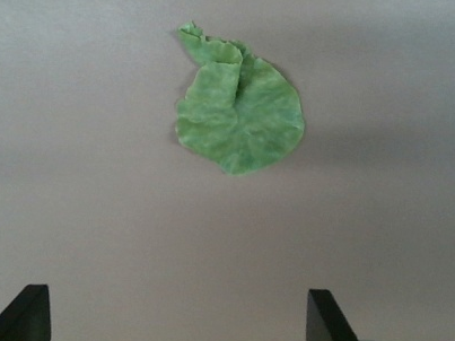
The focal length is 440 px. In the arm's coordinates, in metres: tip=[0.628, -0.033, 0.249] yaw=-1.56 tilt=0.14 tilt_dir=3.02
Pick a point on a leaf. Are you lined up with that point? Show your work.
Leaf: at (239, 111)
Spot straight below the gripper: (200, 150)
Offset right in the picture ≈ 0.036 m
Offset up in the picture ≈ 0.037 m
Picture right, in the arm's axes = (cos(yaw), sin(yaw)) = (cos(-1.56), sin(-1.56)) = (0.011, -1.000)
Picture up, in the arm's axes = (-sin(yaw), cos(yaw)) = (1.000, 0.011)
Move = offset right × picture right + offset up × picture up = 0.036 × (0.011, -1.000) + 0.037 × (1.000, 0.011) = (0.037, -0.036) m
Target = tip + move = (0.628, -0.033) + (0.037, -0.036) = (0.665, -0.069) m
Length of the move = √(0.037² + (-0.036)²) = 0.052 m
Lined up (within 0.02 m)? 0.052 ≥ 0.02, so no
